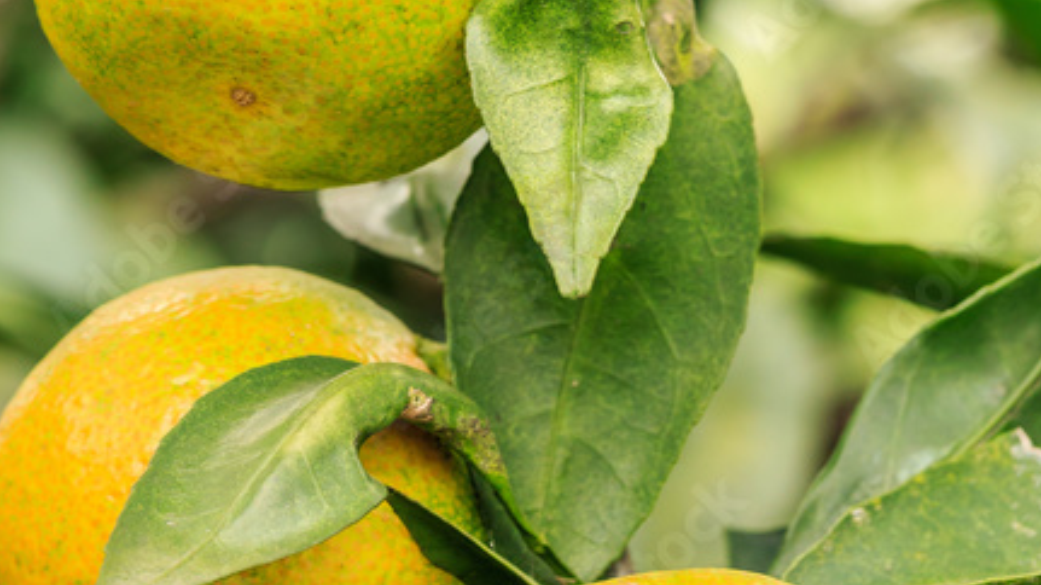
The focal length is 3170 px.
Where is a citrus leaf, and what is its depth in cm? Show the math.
Location: (612, 337)
Edges: (530, 520), (718, 56)
Span in pixels = √((718 - 530)² + (520 - 56)²) = 501 px
Real span ≈ 6.4 cm
Depth = focal length × real span / span in pixels = 3170 × 6.4 / 501 = 40.5 cm
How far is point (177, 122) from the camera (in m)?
0.399
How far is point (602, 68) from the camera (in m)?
0.376
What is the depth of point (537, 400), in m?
0.407
